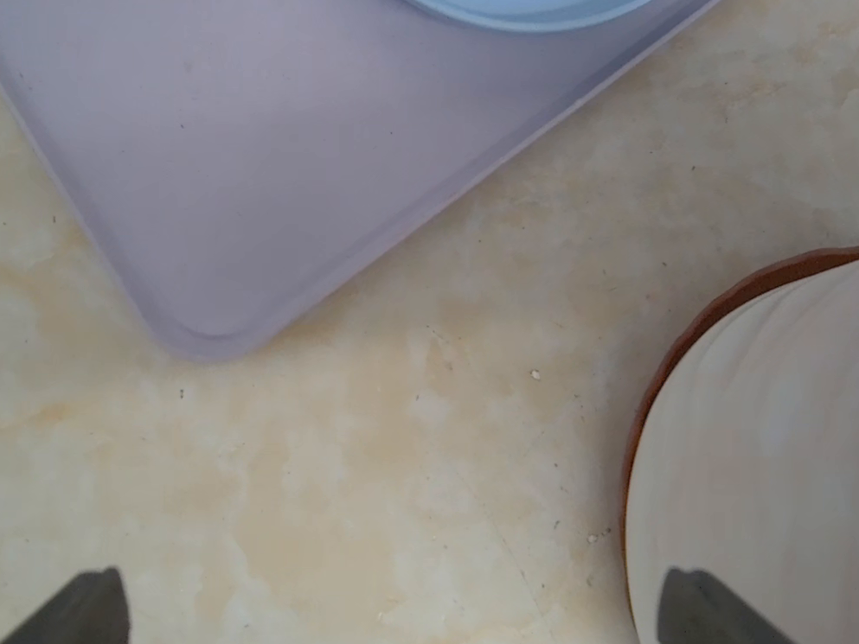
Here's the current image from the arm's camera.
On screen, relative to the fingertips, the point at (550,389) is higher.
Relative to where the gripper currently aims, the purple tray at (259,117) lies 1.9 inches left and 0.9 inches up.
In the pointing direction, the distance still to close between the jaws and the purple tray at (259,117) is 7.4 inches.
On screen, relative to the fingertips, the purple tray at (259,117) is higher.
